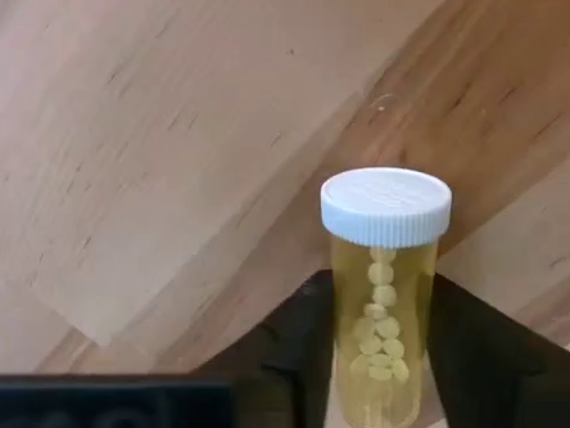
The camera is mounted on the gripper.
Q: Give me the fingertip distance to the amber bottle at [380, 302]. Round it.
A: Approximately 2 centimetres.
